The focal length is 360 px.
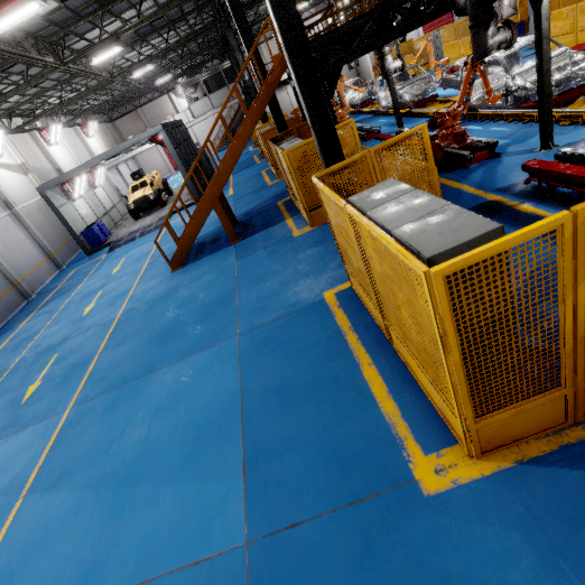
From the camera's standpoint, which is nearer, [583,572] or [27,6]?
[583,572]

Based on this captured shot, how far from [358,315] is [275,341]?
5.14 feet

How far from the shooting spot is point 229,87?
33106mm

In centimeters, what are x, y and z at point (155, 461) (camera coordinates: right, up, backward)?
(-206, -253, -520)

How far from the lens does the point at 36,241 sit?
2053 centimetres

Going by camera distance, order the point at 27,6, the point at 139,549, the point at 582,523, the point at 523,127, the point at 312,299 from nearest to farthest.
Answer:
the point at 582,523 < the point at 139,549 < the point at 312,299 < the point at 27,6 < the point at 523,127

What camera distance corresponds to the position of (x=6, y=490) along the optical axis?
5.98 m

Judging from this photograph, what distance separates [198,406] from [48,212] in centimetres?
2348

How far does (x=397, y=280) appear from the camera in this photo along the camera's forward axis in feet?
11.5

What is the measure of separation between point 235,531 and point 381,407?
221 centimetres

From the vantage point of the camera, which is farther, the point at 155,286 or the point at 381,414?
the point at 155,286

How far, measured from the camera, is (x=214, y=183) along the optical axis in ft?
37.2

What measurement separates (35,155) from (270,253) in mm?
23770

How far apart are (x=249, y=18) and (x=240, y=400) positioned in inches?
1445

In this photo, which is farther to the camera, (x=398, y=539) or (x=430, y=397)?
(x=430, y=397)

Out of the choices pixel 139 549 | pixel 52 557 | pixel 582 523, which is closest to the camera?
pixel 582 523

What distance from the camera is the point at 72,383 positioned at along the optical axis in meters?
8.35

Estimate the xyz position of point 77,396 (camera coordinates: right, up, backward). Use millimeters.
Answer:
(-4814, -2325, -7745)

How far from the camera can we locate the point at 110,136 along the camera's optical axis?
39.7 m

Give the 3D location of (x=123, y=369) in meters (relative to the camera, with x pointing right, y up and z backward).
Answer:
(-3.85, -1.75, -7.94)

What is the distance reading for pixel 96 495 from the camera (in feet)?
16.6

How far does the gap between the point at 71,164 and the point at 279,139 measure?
941 inches

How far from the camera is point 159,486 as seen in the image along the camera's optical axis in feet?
15.7
